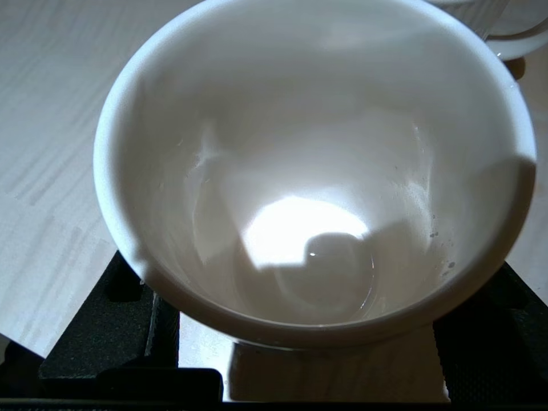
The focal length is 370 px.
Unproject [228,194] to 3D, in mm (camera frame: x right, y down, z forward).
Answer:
(-15, -3, 116)

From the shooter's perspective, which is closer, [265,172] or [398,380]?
[265,172]

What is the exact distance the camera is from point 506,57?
204mm

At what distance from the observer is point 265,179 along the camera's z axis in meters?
0.123

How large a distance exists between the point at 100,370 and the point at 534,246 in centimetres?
22.7

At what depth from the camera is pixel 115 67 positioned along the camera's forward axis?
0.273 meters

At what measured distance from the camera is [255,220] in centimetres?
13.5

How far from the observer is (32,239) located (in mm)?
236

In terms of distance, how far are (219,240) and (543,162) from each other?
0.209 metres

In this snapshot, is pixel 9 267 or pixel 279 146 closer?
pixel 279 146

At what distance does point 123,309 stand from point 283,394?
0.473 feet

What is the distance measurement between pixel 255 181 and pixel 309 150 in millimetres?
20

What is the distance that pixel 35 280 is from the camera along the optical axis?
0.227 meters

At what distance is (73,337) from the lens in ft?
0.222

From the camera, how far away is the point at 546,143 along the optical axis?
222mm

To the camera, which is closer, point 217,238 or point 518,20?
point 217,238

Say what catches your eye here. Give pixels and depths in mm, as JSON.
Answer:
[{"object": "cup", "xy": [308, 170], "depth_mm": 123}]

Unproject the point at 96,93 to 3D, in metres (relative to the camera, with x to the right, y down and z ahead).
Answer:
(-0.130, -0.082, 0.268)
